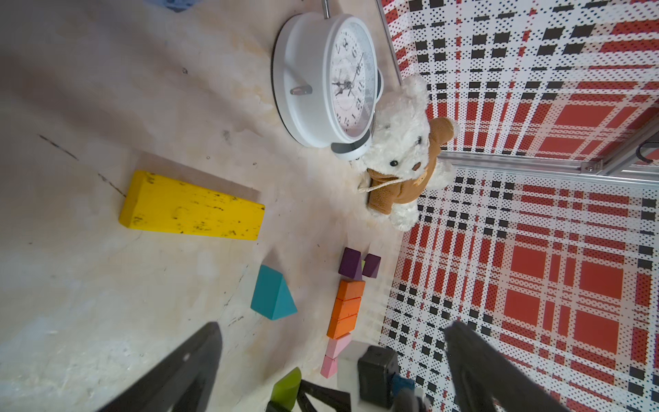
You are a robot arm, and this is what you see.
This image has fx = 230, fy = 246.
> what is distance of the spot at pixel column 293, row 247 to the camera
0.266 metres
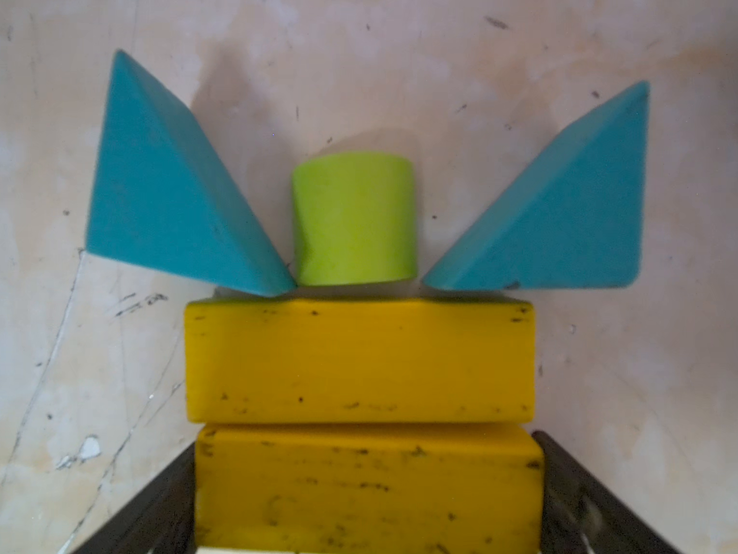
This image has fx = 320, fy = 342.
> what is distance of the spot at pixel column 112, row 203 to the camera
0.067 metres
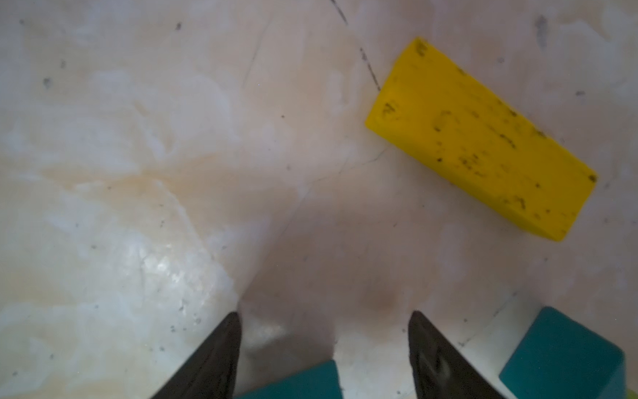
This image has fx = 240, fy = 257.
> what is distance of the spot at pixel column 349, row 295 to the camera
0.107 metres
